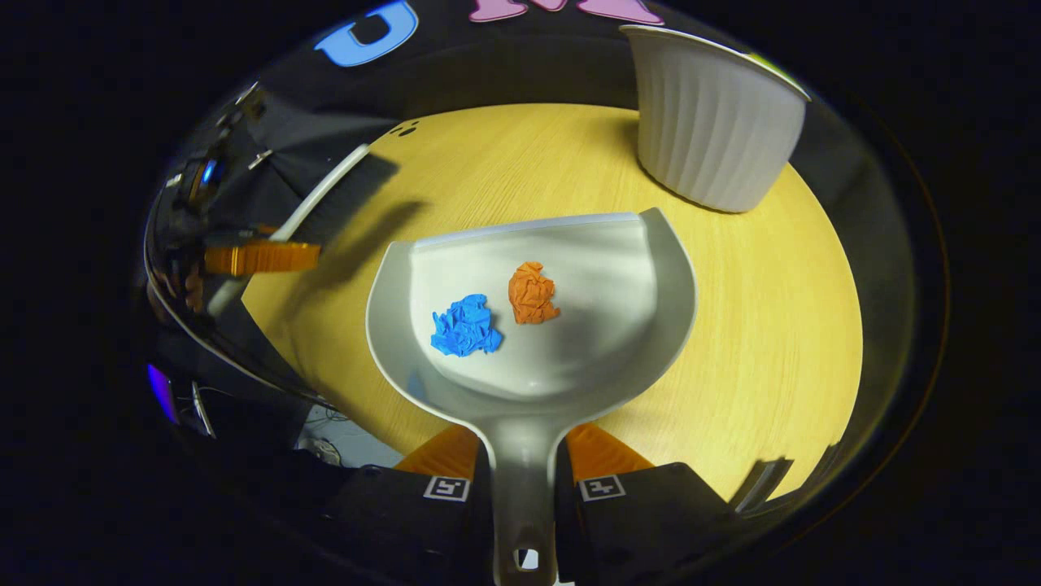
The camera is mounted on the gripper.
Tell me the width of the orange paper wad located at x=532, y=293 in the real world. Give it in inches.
1.2
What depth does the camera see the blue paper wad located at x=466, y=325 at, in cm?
16.3
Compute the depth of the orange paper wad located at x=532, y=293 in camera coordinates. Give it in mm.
163
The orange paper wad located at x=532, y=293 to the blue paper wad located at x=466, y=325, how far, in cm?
4.8
